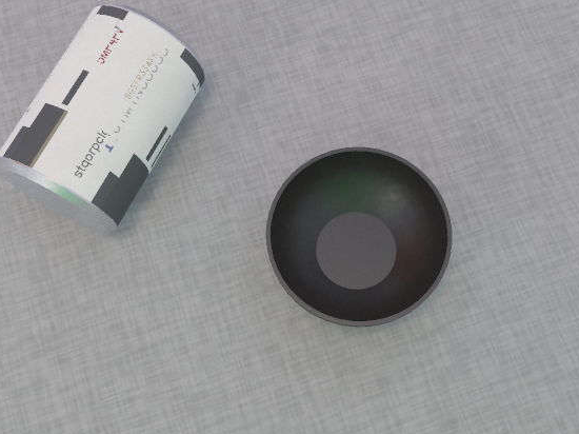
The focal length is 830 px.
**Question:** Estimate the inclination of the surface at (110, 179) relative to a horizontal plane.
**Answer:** Approximately 55 deg.

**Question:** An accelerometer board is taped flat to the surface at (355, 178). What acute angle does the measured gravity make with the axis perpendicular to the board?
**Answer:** Approximately 48 deg.

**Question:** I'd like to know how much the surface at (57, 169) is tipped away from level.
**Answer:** Approximately 15 deg.

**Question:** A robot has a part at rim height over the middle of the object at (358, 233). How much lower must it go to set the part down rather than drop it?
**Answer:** Approximately 0.034 m.

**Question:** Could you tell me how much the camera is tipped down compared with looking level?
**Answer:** Approximately 72 deg.

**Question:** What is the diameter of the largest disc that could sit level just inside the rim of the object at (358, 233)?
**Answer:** Approximately 0.096 m.

